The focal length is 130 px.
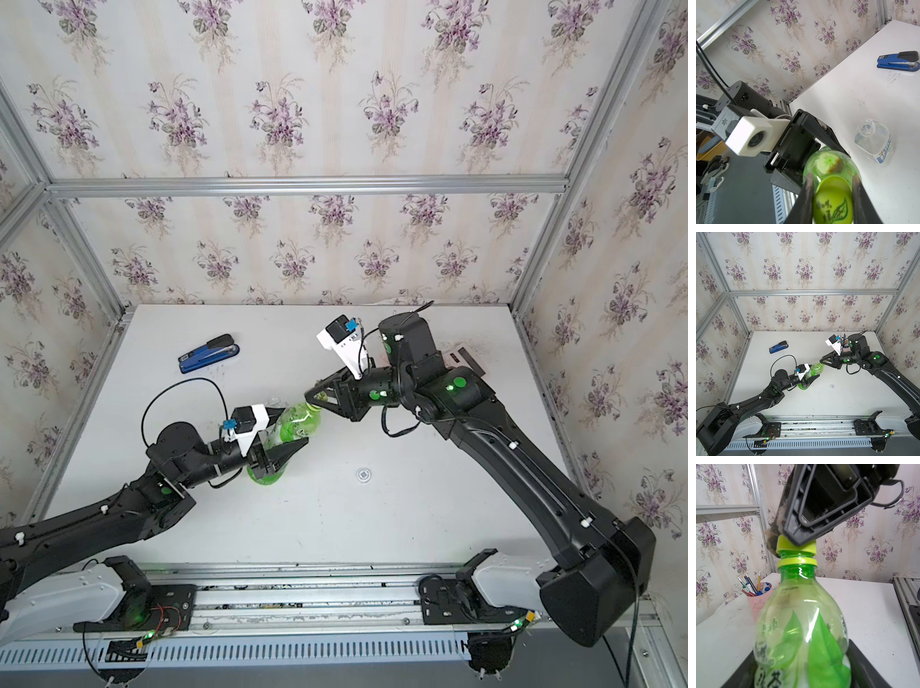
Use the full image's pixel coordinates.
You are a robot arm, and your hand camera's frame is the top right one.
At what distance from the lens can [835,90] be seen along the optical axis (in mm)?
578

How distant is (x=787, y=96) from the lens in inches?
31.33

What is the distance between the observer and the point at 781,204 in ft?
1.514

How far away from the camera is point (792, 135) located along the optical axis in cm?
19.0

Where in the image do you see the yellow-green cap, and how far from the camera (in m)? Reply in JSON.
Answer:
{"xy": [833, 205], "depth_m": 0.066}

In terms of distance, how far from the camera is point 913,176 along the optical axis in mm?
270

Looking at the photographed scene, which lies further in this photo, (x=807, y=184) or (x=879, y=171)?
(x=879, y=171)

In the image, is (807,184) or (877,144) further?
(877,144)

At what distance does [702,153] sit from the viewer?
0.852 metres

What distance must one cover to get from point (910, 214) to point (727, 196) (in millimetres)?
721

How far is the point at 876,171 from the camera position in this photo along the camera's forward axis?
327 millimetres

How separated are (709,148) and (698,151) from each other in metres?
0.117

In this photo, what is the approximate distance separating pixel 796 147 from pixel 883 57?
48.3 cm

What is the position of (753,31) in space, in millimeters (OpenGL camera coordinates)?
(-216, 311, -574)

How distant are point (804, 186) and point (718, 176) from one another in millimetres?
849

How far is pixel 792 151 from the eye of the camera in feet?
0.640

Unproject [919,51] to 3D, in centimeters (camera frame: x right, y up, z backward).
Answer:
(43.6, 22.5, -41.7)
